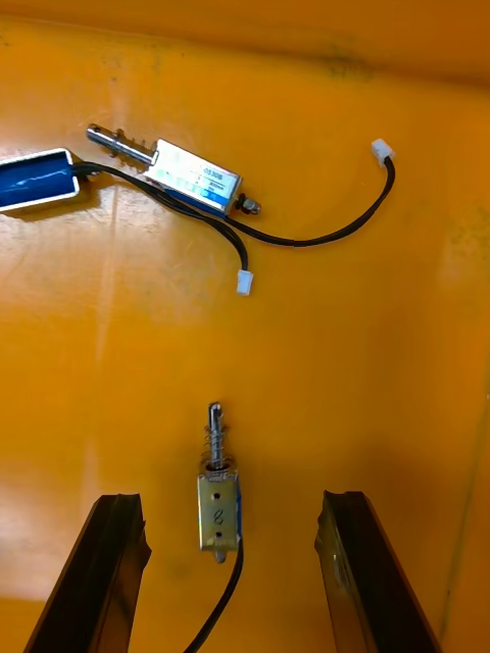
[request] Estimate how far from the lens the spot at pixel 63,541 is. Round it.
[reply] Roughly 16cm
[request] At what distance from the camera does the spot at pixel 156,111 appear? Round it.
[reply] Roughly 14cm
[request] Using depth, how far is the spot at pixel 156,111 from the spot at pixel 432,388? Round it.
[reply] Roughly 15cm
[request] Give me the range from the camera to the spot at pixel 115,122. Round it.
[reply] Roughly 14cm
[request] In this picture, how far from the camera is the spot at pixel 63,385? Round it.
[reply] Roughly 15cm
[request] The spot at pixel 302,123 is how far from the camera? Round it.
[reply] Roughly 14cm
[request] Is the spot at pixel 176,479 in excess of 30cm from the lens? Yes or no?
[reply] No
